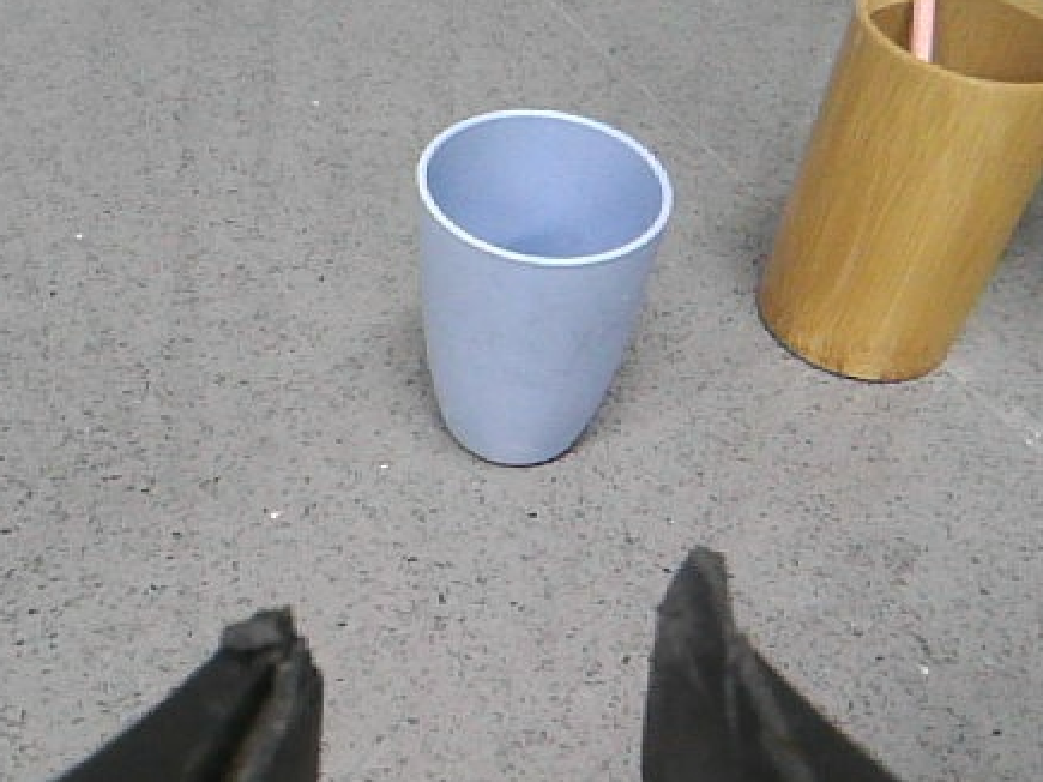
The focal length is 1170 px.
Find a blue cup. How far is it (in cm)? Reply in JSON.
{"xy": [545, 207], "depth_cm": 40.7}
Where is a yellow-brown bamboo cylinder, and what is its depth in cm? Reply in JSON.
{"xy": [929, 154], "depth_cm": 39.4}
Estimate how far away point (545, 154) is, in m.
0.393
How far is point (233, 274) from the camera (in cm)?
47.9
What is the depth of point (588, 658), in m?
0.371
